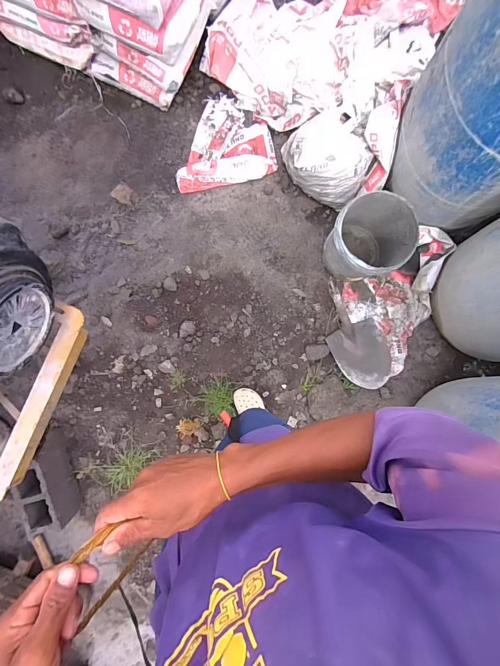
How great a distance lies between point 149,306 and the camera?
4.518 ft

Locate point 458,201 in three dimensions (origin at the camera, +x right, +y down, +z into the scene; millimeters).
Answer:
(714, -449, 1124)

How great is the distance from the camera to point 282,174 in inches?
57.46

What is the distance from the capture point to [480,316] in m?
1.120

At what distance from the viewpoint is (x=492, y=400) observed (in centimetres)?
94.1

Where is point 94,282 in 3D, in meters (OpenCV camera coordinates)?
(-0.655, -0.213, 1.381)

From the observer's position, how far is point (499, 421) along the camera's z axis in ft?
2.793

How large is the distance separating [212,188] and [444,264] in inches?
40.61

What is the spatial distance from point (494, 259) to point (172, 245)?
1192 mm

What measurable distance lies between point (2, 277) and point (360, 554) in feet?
2.240

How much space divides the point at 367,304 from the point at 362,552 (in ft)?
4.367

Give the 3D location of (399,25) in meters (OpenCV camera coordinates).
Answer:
(0.604, -1.241, 1.328)

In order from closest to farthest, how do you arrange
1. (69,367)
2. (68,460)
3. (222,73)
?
1. (69,367)
2. (68,460)
3. (222,73)

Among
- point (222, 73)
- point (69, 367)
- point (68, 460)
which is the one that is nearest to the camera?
point (69, 367)

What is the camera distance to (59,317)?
32.82 inches

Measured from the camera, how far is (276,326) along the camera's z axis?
1426 millimetres

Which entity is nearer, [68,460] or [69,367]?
[69,367]

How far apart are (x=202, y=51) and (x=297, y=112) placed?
19.24 inches

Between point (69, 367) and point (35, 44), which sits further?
point (35, 44)

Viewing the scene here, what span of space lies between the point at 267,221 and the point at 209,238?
26.6cm

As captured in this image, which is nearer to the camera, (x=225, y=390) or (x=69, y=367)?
(x=69, y=367)

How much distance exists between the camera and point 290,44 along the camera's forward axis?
1347 millimetres

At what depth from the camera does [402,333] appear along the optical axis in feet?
4.730
